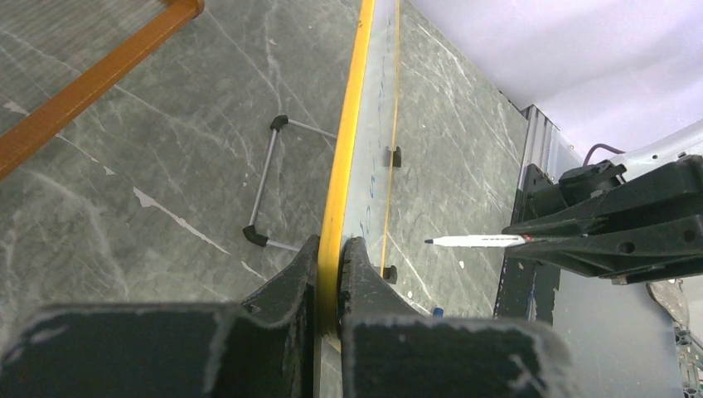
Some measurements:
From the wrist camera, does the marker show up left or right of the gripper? Right.
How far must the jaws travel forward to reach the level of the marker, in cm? 7.5 centimetres.
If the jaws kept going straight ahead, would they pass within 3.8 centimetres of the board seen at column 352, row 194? Yes.
